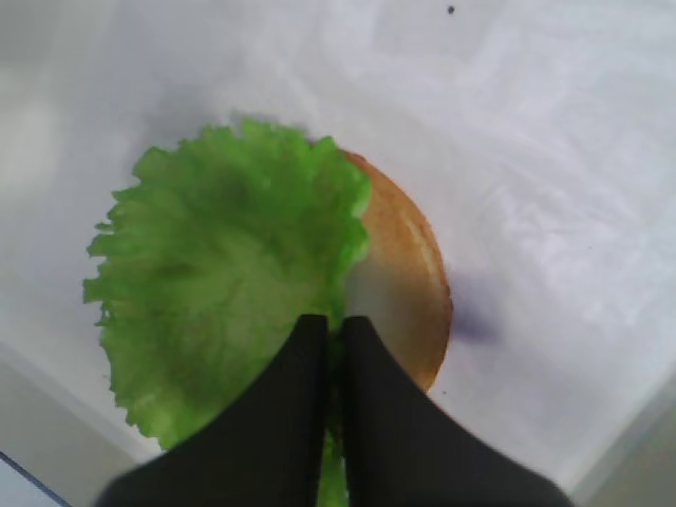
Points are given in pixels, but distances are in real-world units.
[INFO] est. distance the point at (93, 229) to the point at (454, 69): 138 mm.
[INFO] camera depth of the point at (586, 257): 152 mm.
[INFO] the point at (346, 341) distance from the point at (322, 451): 27 mm.
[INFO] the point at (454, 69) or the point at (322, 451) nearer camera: The point at (322, 451).
